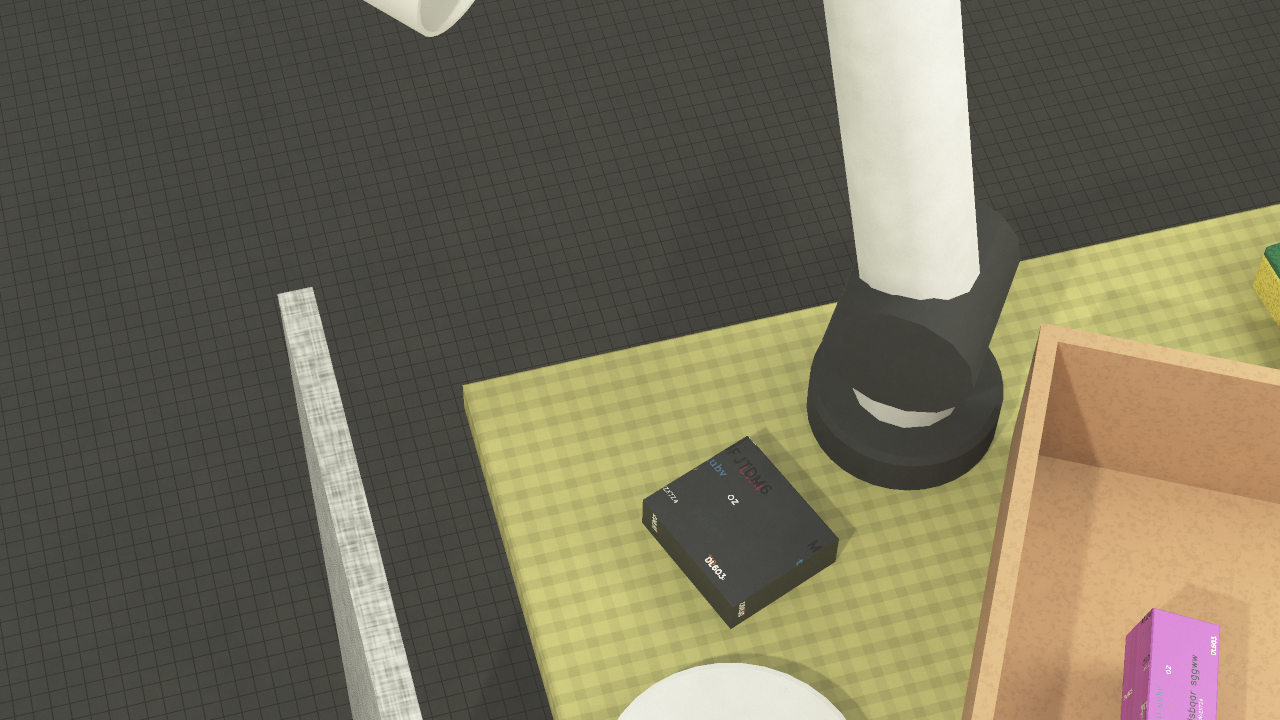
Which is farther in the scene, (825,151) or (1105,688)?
(825,151)

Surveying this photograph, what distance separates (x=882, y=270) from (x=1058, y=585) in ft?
0.748

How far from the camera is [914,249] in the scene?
1.336 m

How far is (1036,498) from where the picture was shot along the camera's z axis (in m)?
1.484

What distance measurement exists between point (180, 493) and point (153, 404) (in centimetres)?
10.7

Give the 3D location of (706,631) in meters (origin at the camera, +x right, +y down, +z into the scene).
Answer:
(0.038, 0.154, 1.435)

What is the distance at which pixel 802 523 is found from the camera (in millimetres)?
1443

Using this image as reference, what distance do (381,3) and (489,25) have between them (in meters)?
1.447

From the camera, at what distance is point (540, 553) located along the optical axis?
4.795 ft

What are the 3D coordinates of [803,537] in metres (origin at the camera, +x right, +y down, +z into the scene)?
(0.093, 0.101, 1.438)

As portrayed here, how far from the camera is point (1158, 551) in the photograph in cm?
146.6

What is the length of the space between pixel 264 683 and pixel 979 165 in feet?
3.045

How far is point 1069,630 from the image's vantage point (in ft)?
4.710

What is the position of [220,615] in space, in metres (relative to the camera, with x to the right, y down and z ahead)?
(-0.389, 0.237, 2.339)

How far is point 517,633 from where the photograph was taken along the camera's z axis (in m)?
2.333

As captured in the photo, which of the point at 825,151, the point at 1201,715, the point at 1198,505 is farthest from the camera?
the point at 825,151

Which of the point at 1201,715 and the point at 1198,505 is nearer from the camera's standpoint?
the point at 1201,715

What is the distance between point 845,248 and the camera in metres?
2.587

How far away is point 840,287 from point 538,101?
39.4cm

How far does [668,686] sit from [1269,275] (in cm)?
46.5

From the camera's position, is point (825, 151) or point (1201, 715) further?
point (825, 151)

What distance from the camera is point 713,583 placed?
1.421 metres

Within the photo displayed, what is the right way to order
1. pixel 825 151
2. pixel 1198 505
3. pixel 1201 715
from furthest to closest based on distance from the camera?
pixel 825 151
pixel 1198 505
pixel 1201 715
